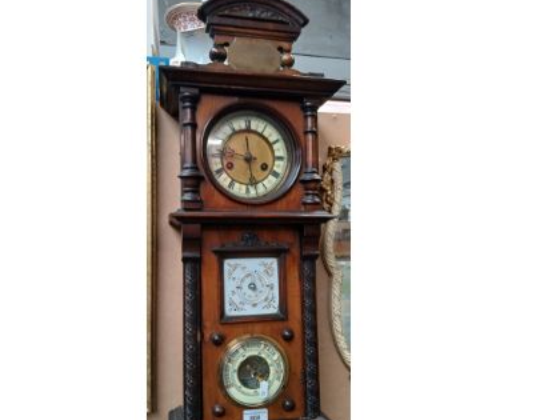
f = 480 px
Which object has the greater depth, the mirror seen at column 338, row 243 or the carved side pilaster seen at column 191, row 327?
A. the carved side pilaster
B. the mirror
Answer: B
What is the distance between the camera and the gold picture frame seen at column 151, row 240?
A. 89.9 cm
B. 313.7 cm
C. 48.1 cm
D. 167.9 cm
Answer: A
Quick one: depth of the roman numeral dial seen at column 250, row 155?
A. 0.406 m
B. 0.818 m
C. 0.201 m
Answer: B
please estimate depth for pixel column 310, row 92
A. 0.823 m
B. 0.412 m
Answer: A
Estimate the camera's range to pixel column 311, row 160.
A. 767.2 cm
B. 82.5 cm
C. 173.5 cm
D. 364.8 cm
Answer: B
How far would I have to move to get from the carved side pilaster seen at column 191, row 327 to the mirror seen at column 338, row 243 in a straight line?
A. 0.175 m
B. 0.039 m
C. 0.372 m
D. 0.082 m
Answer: C
